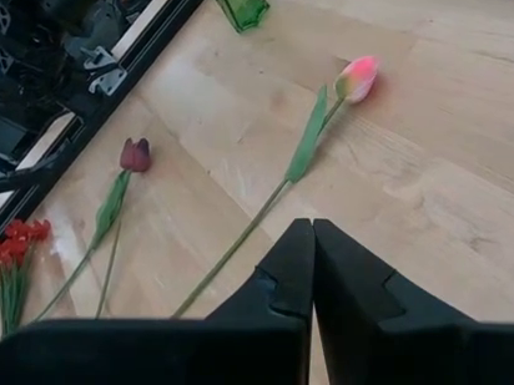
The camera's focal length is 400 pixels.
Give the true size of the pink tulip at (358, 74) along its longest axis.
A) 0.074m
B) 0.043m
B
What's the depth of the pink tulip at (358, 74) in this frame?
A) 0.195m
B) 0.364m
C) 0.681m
B
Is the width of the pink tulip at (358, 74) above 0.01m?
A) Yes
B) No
A
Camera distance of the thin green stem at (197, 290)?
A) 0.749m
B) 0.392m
B
